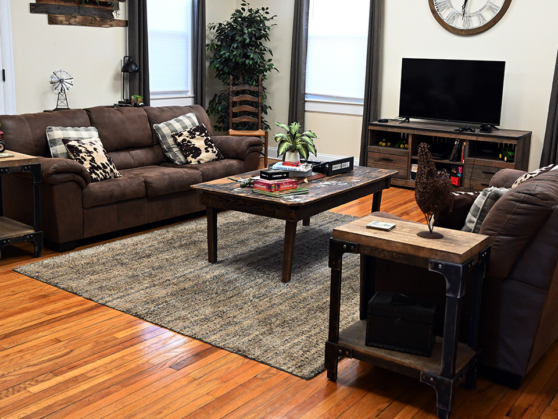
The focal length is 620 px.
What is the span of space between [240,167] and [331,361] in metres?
3.11

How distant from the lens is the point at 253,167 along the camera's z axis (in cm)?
571

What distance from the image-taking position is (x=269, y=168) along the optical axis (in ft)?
14.4

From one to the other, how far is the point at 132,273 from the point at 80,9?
3.72 meters

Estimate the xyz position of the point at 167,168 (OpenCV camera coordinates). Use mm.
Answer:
(-924, -341, 5186)

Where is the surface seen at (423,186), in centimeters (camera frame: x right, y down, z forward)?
(56, -9, 240)

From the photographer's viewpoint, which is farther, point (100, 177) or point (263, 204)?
point (100, 177)

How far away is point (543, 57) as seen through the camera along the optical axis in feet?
20.5

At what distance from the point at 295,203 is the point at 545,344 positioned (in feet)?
5.24

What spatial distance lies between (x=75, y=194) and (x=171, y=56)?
150 inches

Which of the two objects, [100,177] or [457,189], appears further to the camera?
[457,189]

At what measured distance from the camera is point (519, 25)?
20.8ft

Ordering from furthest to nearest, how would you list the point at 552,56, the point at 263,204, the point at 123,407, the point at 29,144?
1. the point at 552,56
2. the point at 29,144
3. the point at 263,204
4. the point at 123,407

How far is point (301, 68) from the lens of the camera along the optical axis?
782 centimetres

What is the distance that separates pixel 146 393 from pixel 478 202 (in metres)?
1.66

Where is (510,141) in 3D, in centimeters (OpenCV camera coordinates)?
(226, -66, 602)

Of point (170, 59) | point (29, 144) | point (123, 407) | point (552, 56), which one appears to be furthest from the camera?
point (170, 59)

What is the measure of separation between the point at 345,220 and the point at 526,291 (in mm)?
2902

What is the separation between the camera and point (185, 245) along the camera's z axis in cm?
458

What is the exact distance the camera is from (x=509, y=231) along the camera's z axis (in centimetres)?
246

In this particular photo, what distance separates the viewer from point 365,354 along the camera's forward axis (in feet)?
8.39

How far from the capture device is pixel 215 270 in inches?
160

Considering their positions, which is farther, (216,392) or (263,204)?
(263,204)
